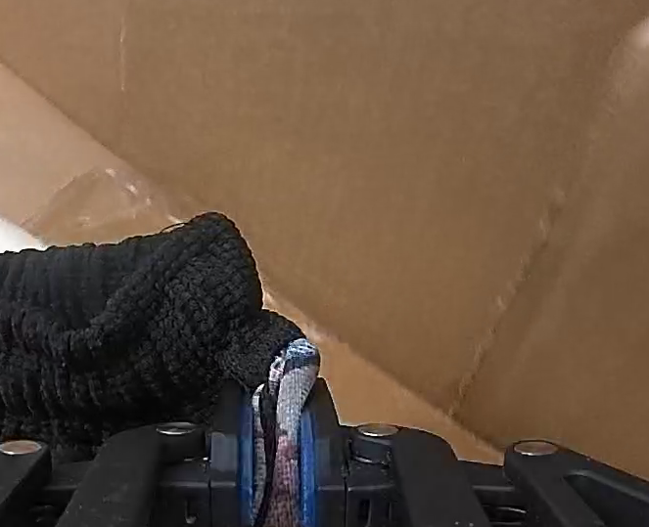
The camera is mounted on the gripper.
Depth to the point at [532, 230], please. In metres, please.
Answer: ~0.222 metres
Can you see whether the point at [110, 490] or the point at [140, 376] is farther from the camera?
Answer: The point at [140, 376]
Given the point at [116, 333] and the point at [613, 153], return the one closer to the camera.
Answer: The point at [116, 333]
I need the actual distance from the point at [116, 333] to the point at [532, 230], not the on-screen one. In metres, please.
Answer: ~0.137 metres
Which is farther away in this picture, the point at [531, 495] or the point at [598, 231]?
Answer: The point at [598, 231]
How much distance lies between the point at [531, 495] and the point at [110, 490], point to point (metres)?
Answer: ~0.048 metres
